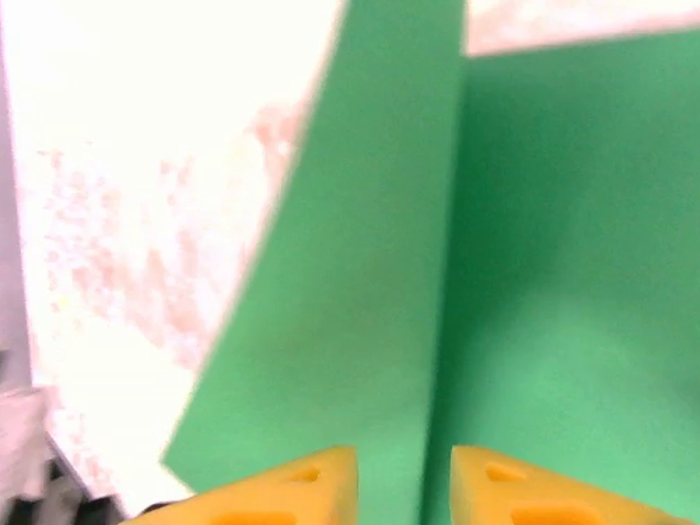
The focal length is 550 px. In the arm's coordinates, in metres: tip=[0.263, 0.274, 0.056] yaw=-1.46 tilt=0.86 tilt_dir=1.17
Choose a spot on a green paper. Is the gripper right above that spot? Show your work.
Green paper: pixel (618, 331)
Where the gripper would land: (552, 405)
Gap right in the image: about 0.015 m
Gap up in the image: about 0.019 m
Image right, in the arm's axes = (cos(yaw), sin(yaw)) = (cos(-1.46), sin(-1.46)) = (0.111, -0.994)
Image up, in the arm's axes = (-sin(yaw), cos(yaw)) = (0.994, 0.111)
Move = gap right * image right + gap up * image up = 0.015 * (0.111, -0.994) + 0.019 * (0.994, 0.111) = (0.021, -0.013) m
Goal = tip + move = (0.263, 0.274) + (0.021, -0.013) = (0.284, 0.261) m
Distance to move = sqrt(0.021^2 + (-0.013)^2) = 0.025 m
Lined up (within 0.02 m)? 0.025 >= 0.02, so no
